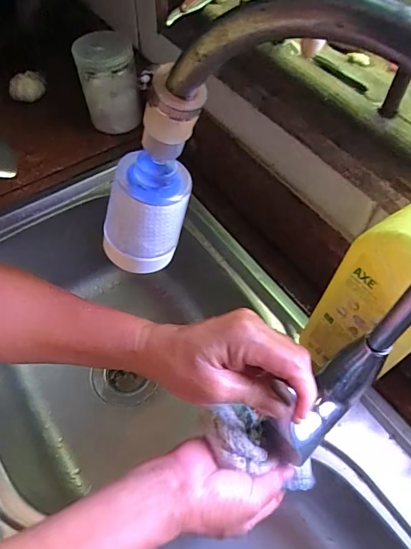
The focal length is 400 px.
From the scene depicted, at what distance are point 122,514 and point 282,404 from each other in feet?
0.439

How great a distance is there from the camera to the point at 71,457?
1.844 feet

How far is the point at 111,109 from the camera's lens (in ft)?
2.016

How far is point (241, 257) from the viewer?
0.518 m

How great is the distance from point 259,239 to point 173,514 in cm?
34.1

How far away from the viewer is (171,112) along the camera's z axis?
20.4cm

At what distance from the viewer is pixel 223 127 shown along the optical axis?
517mm

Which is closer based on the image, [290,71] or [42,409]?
[290,71]

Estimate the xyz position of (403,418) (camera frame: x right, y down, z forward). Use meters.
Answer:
(0.201, 0.146, 0.409)

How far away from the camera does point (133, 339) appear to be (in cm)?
29.1

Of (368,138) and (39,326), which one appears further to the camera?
(368,138)

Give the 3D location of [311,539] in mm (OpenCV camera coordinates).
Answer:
(131, 326, 494)

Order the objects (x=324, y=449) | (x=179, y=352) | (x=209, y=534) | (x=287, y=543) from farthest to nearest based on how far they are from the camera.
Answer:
(x=287, y=543)
(x=324, y=449)
(x=209, y=534)
(x=179, y=352)

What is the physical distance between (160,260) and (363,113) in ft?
0.762

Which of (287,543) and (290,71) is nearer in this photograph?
(290,71)

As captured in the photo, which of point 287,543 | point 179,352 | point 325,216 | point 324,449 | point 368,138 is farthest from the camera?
point 287,543

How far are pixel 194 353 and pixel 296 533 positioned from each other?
0.377 m

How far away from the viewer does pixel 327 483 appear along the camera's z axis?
1.637 ft

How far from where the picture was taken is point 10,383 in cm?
57.8

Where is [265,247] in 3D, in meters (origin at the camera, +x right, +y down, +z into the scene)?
(0.079, -0.035, 0.525)

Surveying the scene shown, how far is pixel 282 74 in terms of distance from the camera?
41.6 cm

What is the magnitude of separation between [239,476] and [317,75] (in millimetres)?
368

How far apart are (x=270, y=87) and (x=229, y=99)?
0.058 m
